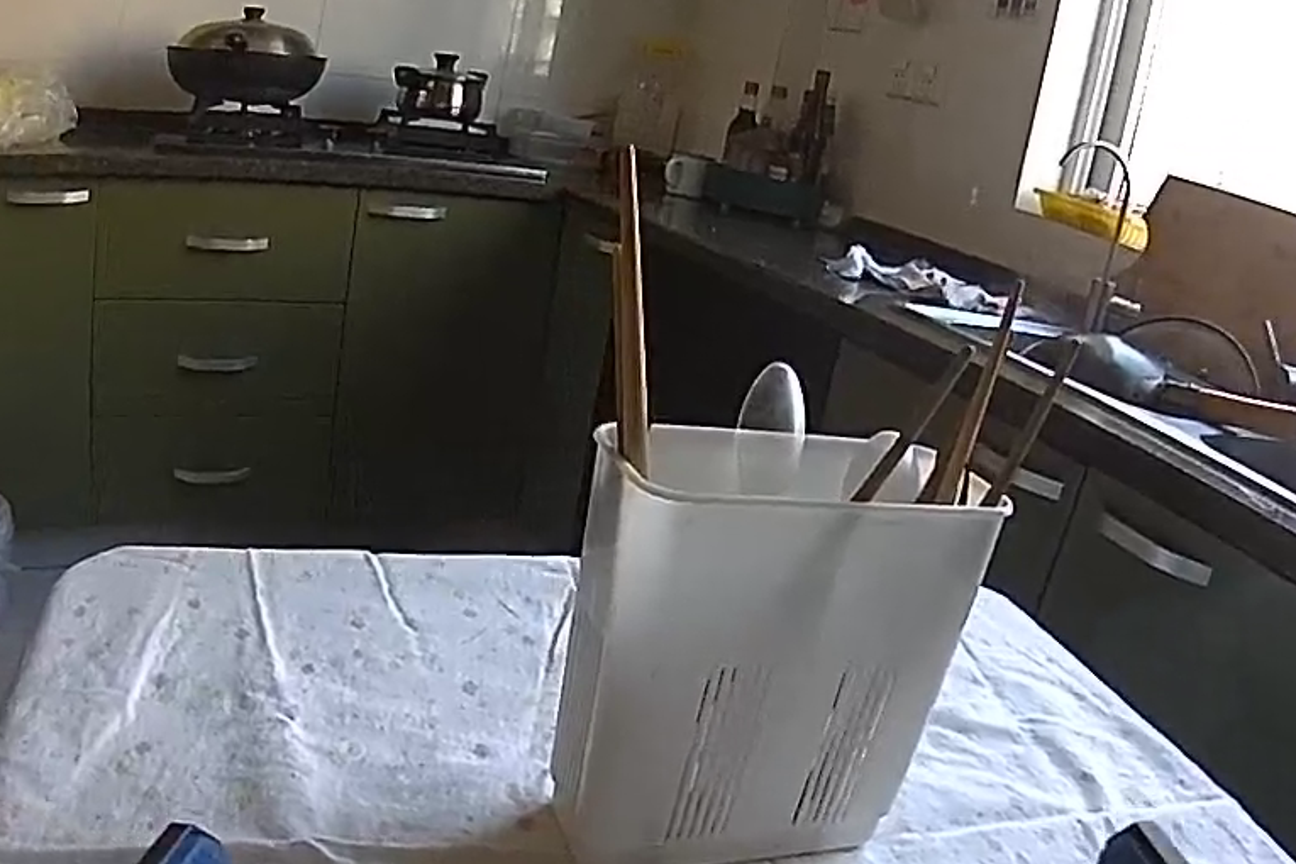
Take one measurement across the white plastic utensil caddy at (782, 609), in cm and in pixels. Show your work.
Actual size ≈ 16.5 cm
Opposite edges: (749, 859), (806, 439)
Size in pixels = √((806 − 749)² + (859 − 439)²) = 424 px
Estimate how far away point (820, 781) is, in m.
0.390
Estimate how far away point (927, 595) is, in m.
0.363
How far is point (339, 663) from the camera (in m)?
0.478
